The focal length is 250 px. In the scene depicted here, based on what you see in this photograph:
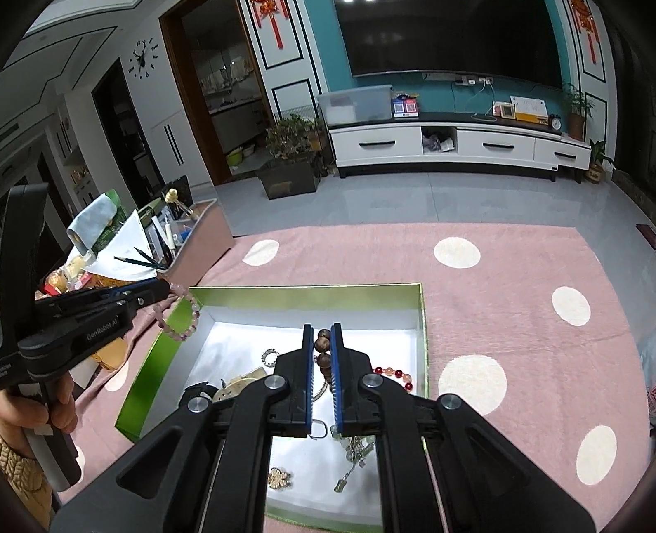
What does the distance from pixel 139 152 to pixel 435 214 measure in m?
4.225

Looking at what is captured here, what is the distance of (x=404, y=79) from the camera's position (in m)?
1.402

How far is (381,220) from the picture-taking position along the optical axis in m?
1.274

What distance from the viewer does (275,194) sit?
5.712ft

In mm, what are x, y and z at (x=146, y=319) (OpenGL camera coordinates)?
(-315, -91, -352)

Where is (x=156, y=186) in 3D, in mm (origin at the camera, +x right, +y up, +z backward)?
(-2740, 1288, -3238)

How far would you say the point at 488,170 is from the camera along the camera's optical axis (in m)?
1.431

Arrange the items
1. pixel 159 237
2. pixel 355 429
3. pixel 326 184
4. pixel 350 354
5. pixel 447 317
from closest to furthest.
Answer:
pixel 355 429 → pixel 350 354 → pixel 447 317 → pixel 159 237 → pixel 326 184

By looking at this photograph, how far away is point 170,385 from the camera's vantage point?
238 millimetres

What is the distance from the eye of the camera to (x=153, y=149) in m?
2.256

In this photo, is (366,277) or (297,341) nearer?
(297,341)

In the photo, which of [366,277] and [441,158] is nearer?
[366,277]

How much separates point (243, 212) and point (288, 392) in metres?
1.819

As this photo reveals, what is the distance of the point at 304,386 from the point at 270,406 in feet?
0.044

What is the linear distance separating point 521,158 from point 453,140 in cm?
52.2

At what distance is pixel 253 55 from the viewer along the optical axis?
4.713 ft

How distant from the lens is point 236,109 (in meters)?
2.757

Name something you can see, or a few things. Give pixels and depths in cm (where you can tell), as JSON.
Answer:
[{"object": "box", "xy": [311, 289], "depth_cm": 25.0}, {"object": "brown wooden bead bracelet", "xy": [323, 350]}]
